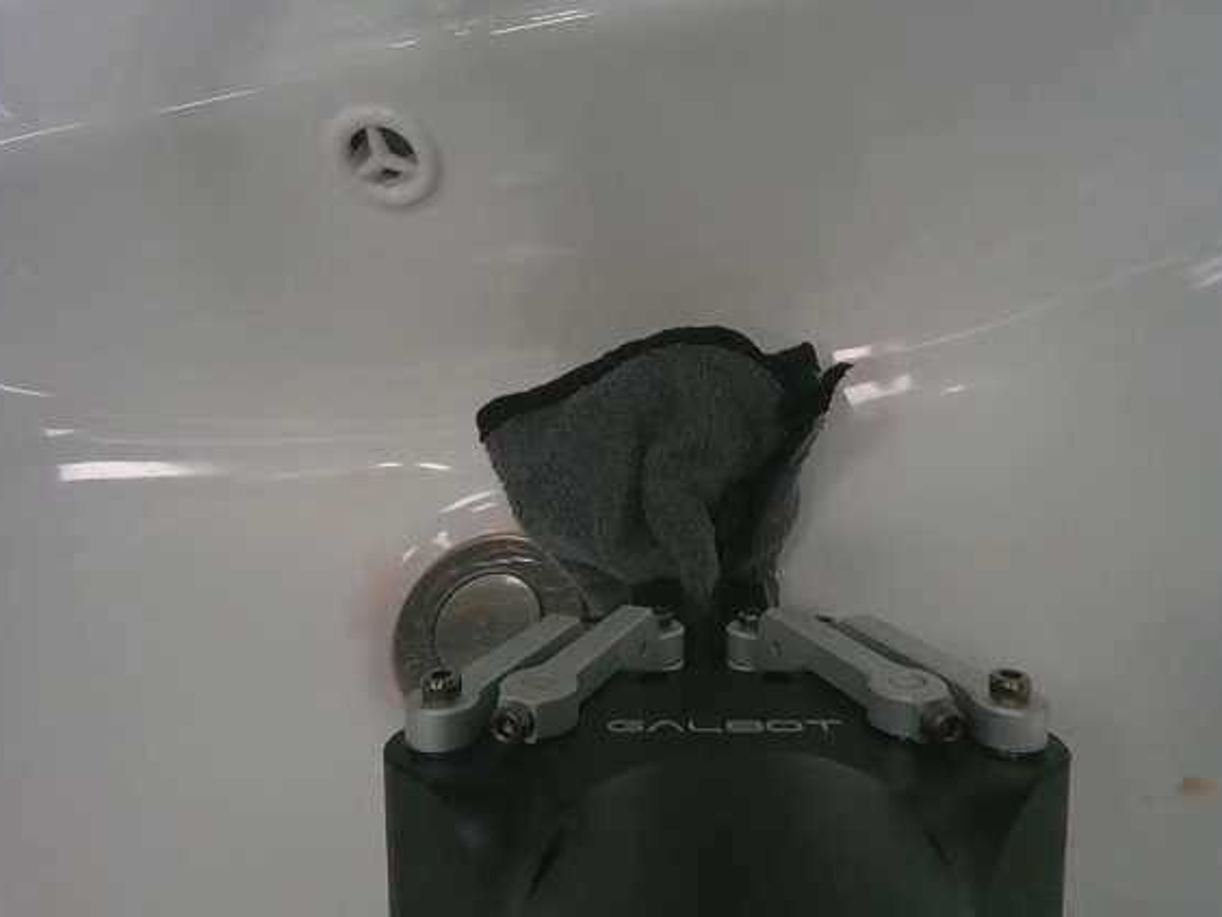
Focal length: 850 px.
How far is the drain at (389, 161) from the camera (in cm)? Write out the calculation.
Actual size ≈ 2.8 cm
Edge pixels: (354, 109), (415, 201)
Size in pixels = √((415 - 354)² + (201 - 109)²) = 110 px
Distance from the camera = focal length × actual size / size in pixels = 850 × 2.8 / 110 = 21.6 cm
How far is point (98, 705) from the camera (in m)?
0.282
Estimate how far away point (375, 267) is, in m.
0.257
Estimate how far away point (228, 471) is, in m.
0.298
